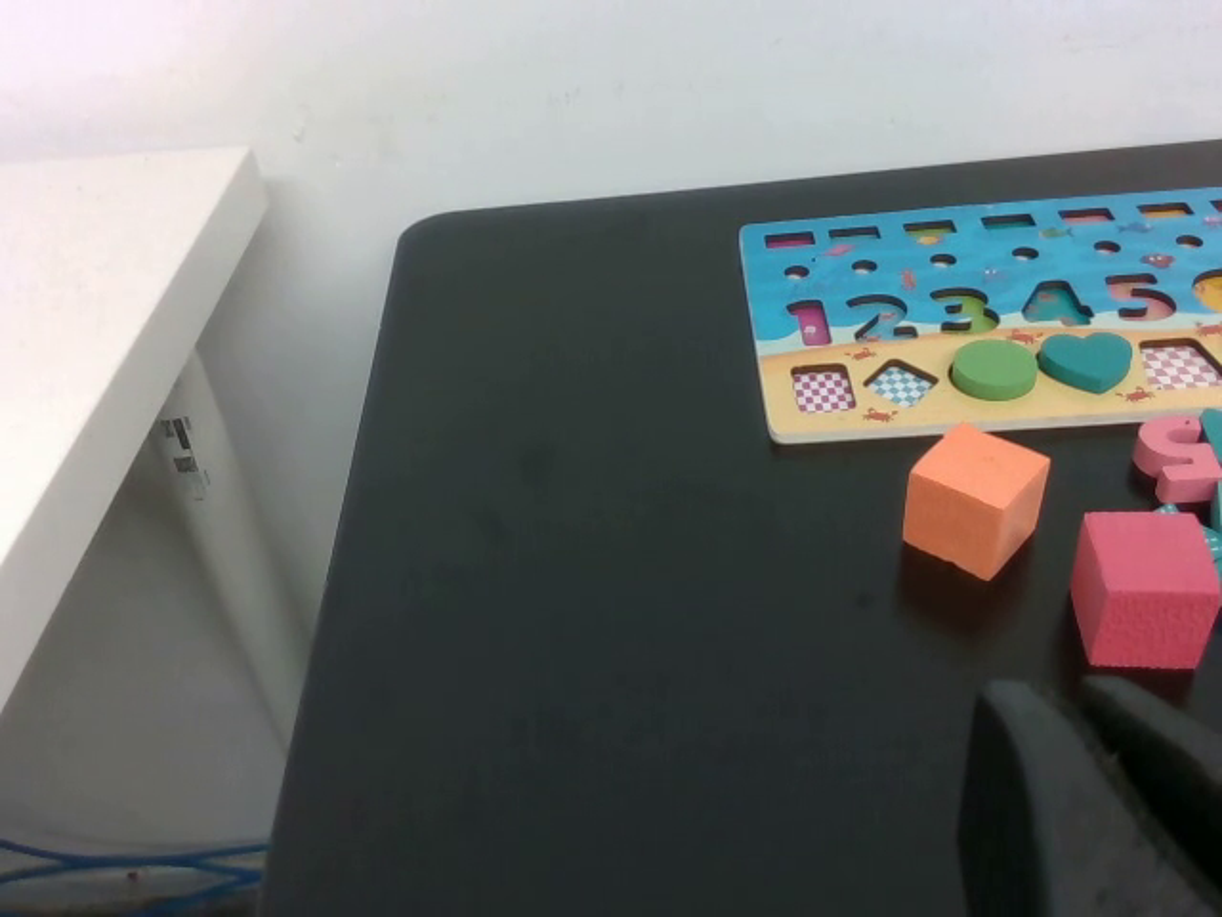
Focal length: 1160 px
To be placed on the board located at (867, 300), does the orange cube located at (974, 501) have to go down or up in the frame? Answer: up
Is the orange cube located at (974, 501) under 2 centimetres across? Answer: nope
Must the board located at (867, 300) go left or right to be in the horizontal centre of the picture? Answer: left
